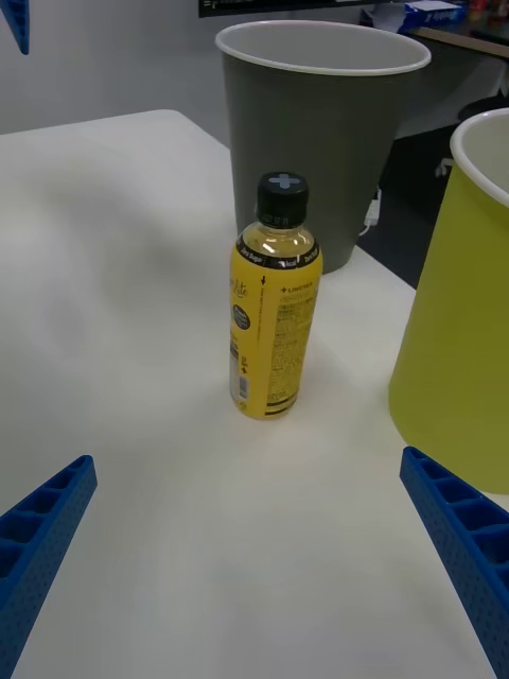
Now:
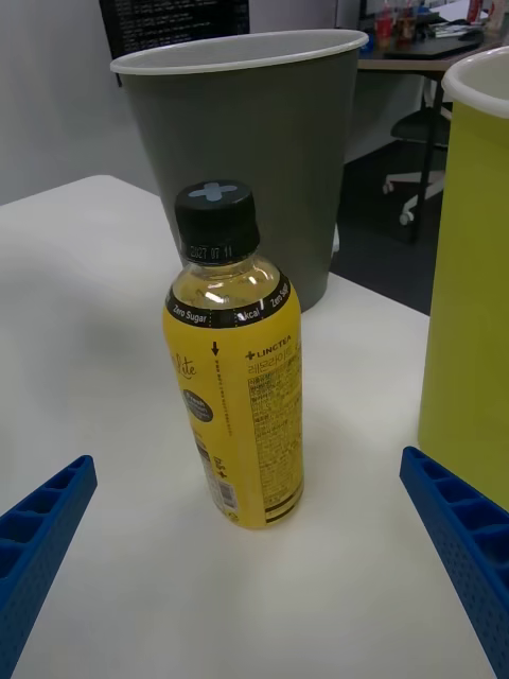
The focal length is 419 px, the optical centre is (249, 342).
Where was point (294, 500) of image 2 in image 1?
[288, 403]
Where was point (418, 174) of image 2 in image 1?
hidden
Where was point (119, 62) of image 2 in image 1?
[223, 38]
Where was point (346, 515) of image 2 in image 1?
[322, 423]
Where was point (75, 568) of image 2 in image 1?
[126, 417]
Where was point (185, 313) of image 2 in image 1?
[249, 254]
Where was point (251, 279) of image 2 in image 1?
[295, 241]
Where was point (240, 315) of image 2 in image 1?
[283, 263]
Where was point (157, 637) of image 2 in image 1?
[178, 468]
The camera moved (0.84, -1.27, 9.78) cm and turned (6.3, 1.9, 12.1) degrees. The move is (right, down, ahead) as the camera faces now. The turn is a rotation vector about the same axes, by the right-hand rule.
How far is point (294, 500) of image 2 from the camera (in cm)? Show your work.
Same point in image 1: (288, 403)
Lens distortion: small
With the camera's turn undone = (288, 403) rotated by (-6.3, -1.9, -12.1) degrees = (292, 442)
Disparity in y = 442 - 500 = -58 px
Pixels from centre = 442 - 342 = 100 px
Depth = (focal length * move down - pixels from centre * move ahead) / disparity = (419 * (-1.27) - 100 * 9.78) / (-58) = (-532.13 - 978) / (-58) = -1510.13 / (-58) = 26.0 cm
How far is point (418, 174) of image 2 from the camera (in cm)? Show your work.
Same point in image 1: hidden, so can't triangulate
Estimated depth ~ 238.9 cm
